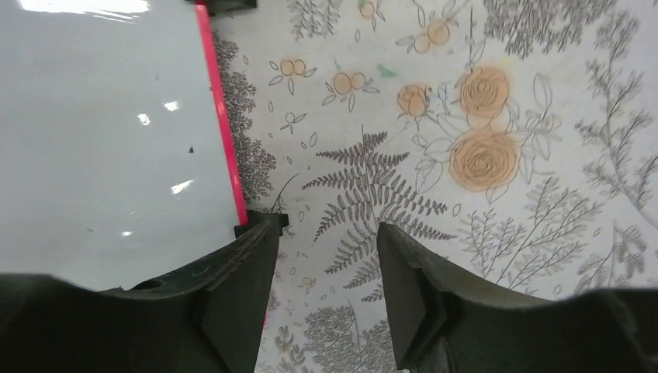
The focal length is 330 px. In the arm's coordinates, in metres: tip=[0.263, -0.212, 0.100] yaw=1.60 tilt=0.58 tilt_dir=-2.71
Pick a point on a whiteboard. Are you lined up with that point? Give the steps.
Whiteboard: at (117, 201)
Spot straight below the gripper: (358, 177)
Error right in the image ≈ -0.121 m
Error up in the image ≈ 0.000 m
Image right, in the arm's axes = (cos(yaw), sin(yaw)) = (cos(1.60), sin(1.60)) = (-0.029, 1.000)
Image up, in the arm's axes = (-sin(yaw), cos(yaw)) = (-1.000, -0.029)
Move = error right × image right + error up × image up = -0.121 × (-0.029, 1.000) + 0.000 × (-1.000, -0.029) = (0.004, -0.121) m
Goal = tip + move = (0.263, -0.212) + (0.004, -0.121) = (0.267, -0.333) m
Length of the move = √(0.004² + (-0.121)²) = 0.121 m
Lined up (within 0.02 m)? 0.121 ≥ 0.02, so no
